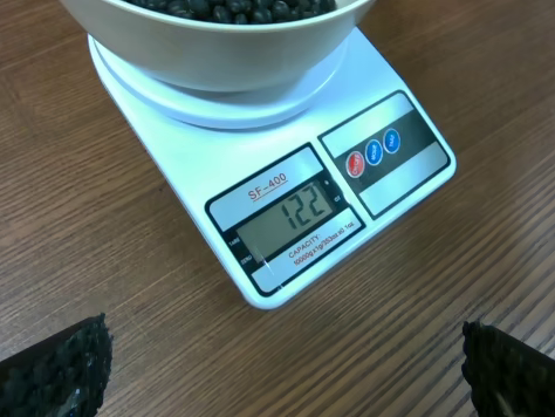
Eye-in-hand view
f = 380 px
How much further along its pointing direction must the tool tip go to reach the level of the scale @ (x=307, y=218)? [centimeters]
10.6 centimeters
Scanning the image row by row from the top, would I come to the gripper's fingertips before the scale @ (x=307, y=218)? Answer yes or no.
no
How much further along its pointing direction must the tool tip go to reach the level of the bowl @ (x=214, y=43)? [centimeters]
7.0 centimeters
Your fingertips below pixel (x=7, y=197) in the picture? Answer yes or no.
yes
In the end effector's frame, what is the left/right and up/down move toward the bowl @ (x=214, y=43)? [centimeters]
left: 2.7 centimeters, then up: 6.5 centimeters
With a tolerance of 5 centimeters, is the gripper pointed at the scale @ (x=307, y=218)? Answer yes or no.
yes
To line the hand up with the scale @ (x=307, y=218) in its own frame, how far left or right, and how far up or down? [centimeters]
right: 0.6 centimeters, then down: 2.1 centimeters
